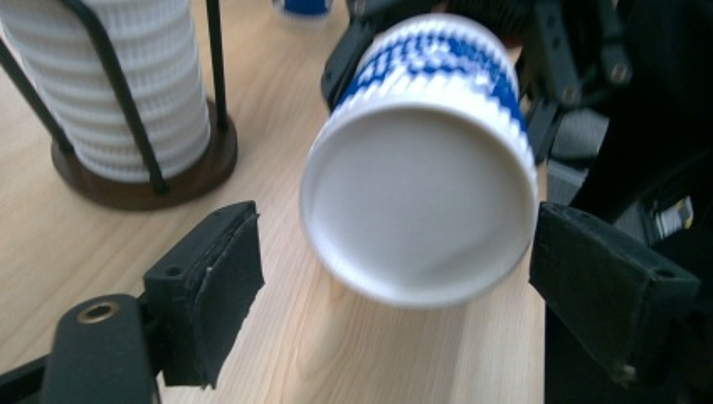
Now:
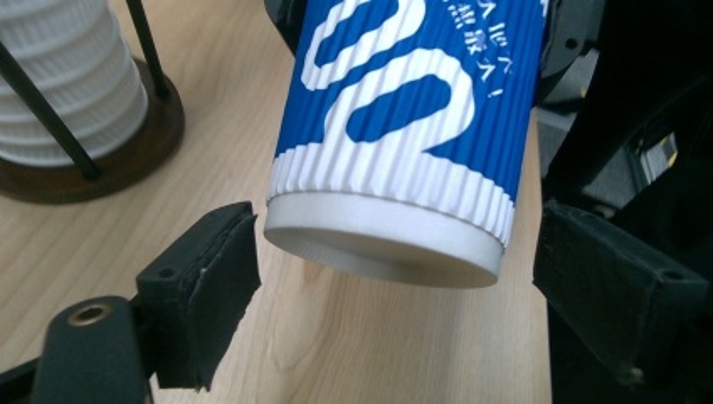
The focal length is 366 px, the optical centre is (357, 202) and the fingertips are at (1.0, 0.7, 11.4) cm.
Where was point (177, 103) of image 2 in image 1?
[233, 135]
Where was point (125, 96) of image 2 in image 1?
[196, 128]
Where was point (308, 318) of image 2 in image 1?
[330, 334]
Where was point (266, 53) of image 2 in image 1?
[311, 96]
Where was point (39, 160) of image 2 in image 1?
[121, 175]
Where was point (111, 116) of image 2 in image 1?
[184, 143]
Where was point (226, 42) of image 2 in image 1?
[277, 85]
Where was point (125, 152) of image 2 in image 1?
[189, 174]
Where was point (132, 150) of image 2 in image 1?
[194, 173]
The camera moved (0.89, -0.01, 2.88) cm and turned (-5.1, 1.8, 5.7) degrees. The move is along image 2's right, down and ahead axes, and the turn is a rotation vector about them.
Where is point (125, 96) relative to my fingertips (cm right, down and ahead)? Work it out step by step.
Match in image 1: (196, 128)
Lens distortion: small
With the camera's turn undone = (196, 128) rotated by (5.1, -1.8, -5.7) degrees = (170, 110)
Parallax in x = 170 - 125 = 45 px
Pixels from centre = 170 - 357 = -187 px
Depth = (focal length × move right - pixels from centre × move ahead) / parallax = (366 × 0.89 - (-187) × 2.88) / 45 = (325.74 - (-538.56)) / 45 = 864.3 / 45 = 19.2 cm
Right of the camera = (x - centre x) × depth / focal length = (125 - 357) × 19.2 / 366 = -12.2 cm
Down from the camera = (y - centre y) × depth / focal length = (96 - 202) × 19.2 / 366 = -5.6 cm
From the fingertips = (right, down, depth) - fingertips = (-12.2, -5.6, 19.2) - (1.0, 0.7, 11.4) = (-13.2, -6.3, 7.8) cm
Would closing now pinch that exact spot? no
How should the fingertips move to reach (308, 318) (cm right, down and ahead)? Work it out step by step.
Match in image 1: (330, 334)
Lens distortion: small
With the camera's turn undone = (330, 334) rotated by (5.1, -1.8, -5.7) degrees = (331, 301)
Parallax in x = 331 - 308 = 23 px
Pixels from centre = 331 - 357 = -26 px
Depth = (focal length × move right - pixels from centre × move ahead) / parallax = (366 × 0.89 - (-26) × 2.88) / 23 = (325.74 - (-74.88)) / 23 = 400.62 / 23 = 17.4 cm
Right of the camera = (x - centre x) × depth / focal length = (308 - 357) × 17.4 / 366 = -2.3 cm
Down from the camera = (y - centre y) × depth / focal length = (318 - 202) × 17.4 / 366 = 5.5 cm
From the fingertips = (right, down, depth) - fingertips = (-2.3, 5.5, 17.4) - (1.0, 0.7, 11.4) = (-3.3, 4.8, 6.0) cm
Would closing now pinch that exact spot? no
